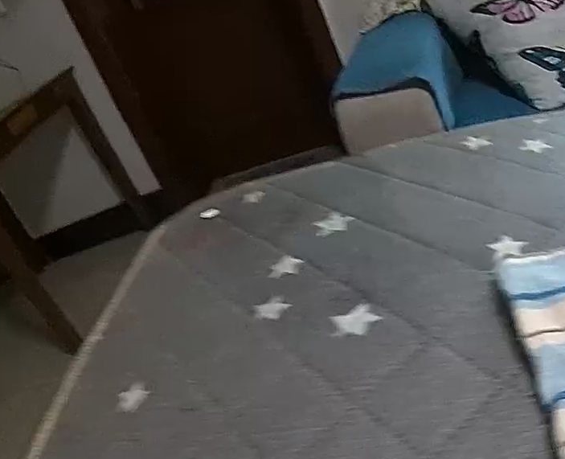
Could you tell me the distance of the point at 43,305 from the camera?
1816 mm

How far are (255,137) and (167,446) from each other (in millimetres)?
2105

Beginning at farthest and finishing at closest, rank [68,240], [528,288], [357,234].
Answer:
[68,240], [357,234], [528,288]

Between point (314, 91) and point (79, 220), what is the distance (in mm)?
1176

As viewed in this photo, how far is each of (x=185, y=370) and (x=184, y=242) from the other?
0.18 metres

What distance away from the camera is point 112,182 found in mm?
2431

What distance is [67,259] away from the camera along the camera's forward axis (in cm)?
270.8

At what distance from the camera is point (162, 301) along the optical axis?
464 millimetres

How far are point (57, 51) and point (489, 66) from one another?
162.8 cm

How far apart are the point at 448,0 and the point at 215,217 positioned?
1.13 m

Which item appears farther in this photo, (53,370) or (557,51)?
(53,370)

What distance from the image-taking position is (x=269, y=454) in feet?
0.93

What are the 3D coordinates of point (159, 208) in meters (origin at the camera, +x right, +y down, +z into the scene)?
(-0.510, -0.098, 2.470)

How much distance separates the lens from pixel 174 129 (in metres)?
2.43

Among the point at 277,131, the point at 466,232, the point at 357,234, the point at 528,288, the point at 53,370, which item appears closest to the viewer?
the point at 528,288

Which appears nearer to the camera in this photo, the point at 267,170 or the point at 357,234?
the point at 357,234

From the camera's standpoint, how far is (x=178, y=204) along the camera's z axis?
7.986 ft

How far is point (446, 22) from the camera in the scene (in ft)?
4.67

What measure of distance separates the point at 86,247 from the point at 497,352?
2.61 m

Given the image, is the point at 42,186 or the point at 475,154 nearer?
the point at 475,154

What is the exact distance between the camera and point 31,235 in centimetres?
271.9

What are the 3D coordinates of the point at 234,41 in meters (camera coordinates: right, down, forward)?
(-0.199, -0.709, 2.188)

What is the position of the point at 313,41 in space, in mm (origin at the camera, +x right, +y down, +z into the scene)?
(83, -628, 1937)
